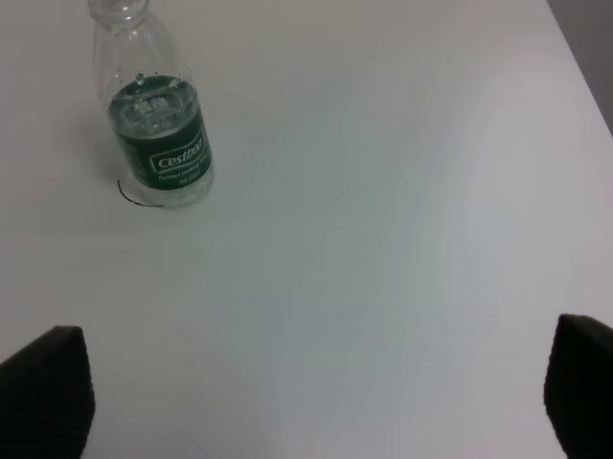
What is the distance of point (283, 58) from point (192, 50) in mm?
90

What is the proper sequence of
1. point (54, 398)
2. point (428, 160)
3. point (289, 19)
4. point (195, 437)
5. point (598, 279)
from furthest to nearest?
point (289, 19), point (428, 160), point (598, 279), point (195, 437), point (54, 398)

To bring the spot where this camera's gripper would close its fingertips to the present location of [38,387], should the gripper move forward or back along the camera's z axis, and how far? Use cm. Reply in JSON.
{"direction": "back", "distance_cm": 2.3}

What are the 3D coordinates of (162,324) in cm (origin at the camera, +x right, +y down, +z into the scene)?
(-9.3, 6.0, 38.1)

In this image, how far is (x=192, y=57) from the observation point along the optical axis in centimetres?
55.1

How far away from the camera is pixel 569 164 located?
0.47 metres

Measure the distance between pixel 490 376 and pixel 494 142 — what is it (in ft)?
0.68

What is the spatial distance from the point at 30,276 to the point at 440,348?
282 mm

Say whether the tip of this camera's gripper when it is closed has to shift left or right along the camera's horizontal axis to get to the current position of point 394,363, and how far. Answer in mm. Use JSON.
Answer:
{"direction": "right", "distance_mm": 52}

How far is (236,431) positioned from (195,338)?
0.07 metres

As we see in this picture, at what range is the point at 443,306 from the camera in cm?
38.7

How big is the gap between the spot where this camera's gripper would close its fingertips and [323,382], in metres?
0.24

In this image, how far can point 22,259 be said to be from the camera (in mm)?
412

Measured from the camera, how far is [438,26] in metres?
0.58

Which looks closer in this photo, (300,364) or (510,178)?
(300,364)

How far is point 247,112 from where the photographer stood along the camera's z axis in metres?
0.50

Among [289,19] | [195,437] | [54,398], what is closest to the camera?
[54,398]

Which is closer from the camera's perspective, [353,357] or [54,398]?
[54,398]

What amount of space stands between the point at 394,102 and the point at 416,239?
5.90 inches

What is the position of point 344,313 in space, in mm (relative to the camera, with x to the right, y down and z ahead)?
(27, 54, 385)

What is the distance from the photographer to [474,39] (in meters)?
0.56

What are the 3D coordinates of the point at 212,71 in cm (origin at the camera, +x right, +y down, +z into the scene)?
(-8.6, -15.1, 53.9)

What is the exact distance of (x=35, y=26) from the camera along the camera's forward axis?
58.3 cm

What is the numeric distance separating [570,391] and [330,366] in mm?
256

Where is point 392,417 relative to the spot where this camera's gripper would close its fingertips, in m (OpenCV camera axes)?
(0.047, 0.078, 0.223)

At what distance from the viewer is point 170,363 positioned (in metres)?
0.36

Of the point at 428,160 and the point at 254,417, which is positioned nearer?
the point at 254,417
